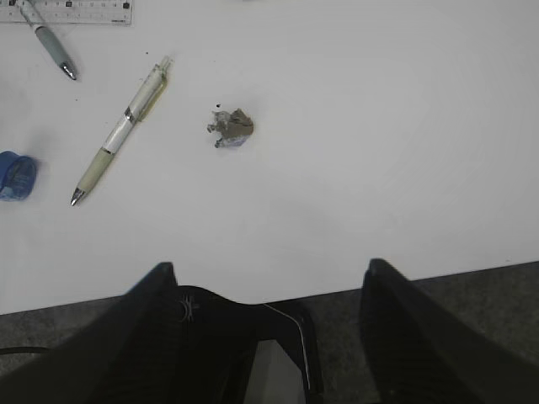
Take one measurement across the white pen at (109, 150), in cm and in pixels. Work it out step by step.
True span ~ 15.1 cm
Edge pixels: (73, 205), (170, 60)
Span in pixels = sqrt((170 - 73)**2 + (205 - 60)**2) = 174 px
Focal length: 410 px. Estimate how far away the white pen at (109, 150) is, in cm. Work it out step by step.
Distance = focal length * true span / span in pixels = 410 * 15.1 / 174 = 35.6 cm
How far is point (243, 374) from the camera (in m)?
0.74
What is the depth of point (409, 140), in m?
0.34
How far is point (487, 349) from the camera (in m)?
0.07
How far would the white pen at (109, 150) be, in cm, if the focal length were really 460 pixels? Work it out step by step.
Distance = focal length * true span / span in pixels = 460 * 15.1 / 174 = 39.9 cm
